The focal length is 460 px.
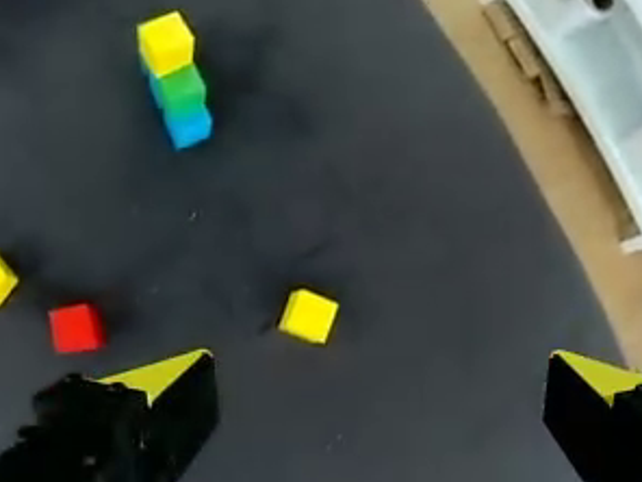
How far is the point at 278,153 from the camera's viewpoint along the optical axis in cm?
38.2

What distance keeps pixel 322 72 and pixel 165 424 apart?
0.380 metres

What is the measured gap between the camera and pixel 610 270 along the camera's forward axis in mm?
1429

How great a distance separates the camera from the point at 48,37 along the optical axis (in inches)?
13.40

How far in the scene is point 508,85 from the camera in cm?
148.2

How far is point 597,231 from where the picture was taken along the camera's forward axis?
1446 mm

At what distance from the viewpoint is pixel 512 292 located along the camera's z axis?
41.8cm

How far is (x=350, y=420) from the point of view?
35.1cm

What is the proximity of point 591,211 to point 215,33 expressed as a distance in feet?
4.993

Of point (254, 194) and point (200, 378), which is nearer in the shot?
point (200, 378)

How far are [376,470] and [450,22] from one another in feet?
5.095

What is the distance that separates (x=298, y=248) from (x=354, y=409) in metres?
0.138

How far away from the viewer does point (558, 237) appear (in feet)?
1.471

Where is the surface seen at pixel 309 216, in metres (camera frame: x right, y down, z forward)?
(-0.010, -0.020, 0.378)

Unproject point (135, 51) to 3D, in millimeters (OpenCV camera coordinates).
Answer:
(-173, -163, 363)

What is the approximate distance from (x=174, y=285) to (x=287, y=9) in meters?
0.284

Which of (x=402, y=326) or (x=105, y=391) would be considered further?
(x=402, y=326)

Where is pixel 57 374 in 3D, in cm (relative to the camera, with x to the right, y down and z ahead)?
(-20.2, 10.4, 29.6)

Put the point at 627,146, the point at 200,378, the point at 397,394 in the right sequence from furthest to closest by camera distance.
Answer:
the point at 627,146 > the point at 397,394 > the point at 200,378

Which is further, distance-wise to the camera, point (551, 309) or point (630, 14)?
point (630, 14)

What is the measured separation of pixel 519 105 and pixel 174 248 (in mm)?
1475

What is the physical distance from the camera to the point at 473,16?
1518mm

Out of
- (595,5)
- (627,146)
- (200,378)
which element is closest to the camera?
(200,378)
